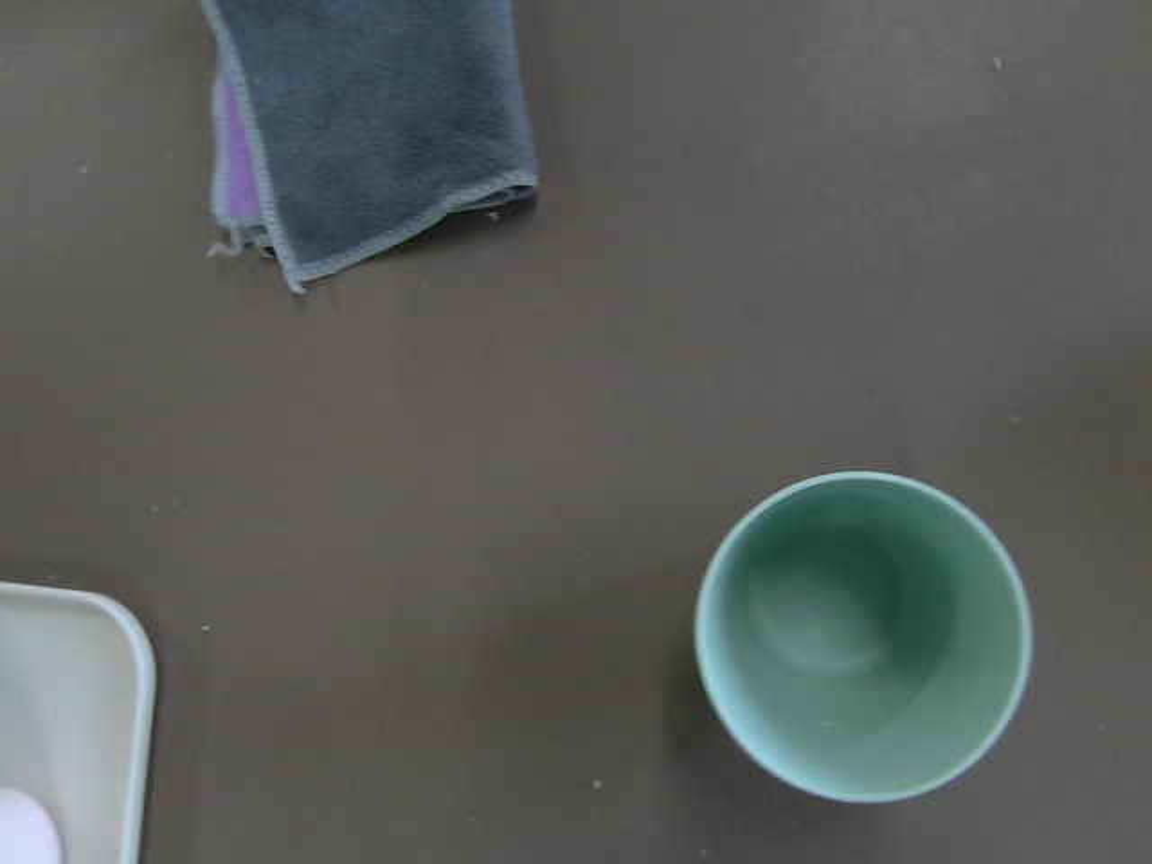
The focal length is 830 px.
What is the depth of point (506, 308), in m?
0.311
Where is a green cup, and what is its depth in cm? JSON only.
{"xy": [866, 625], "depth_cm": 27.6}
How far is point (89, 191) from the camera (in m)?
0.355
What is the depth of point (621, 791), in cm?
29.0
